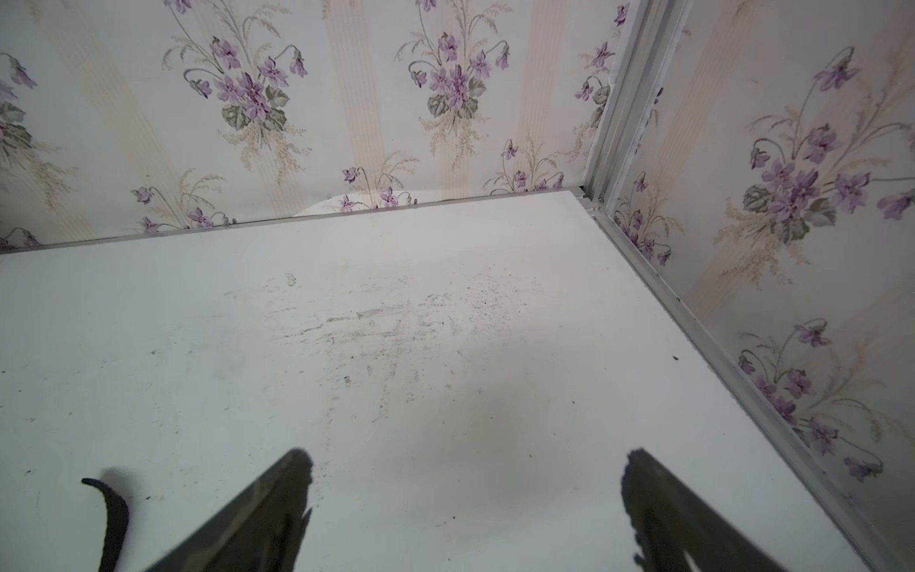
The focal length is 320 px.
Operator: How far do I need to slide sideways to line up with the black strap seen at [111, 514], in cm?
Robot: left by 21.2
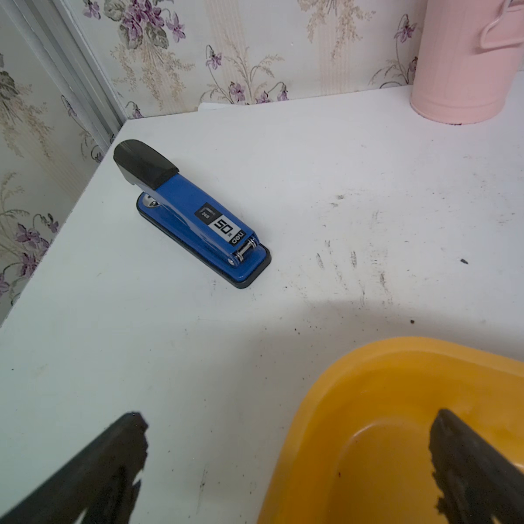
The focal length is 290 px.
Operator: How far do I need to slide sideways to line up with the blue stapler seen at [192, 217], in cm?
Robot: left by 6.8
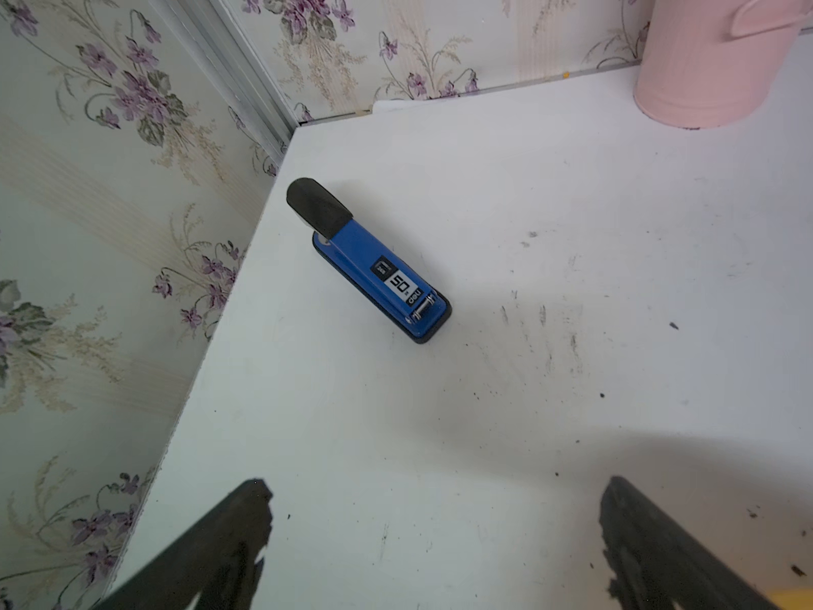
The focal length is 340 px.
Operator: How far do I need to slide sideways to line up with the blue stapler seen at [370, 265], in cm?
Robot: left by 4.4
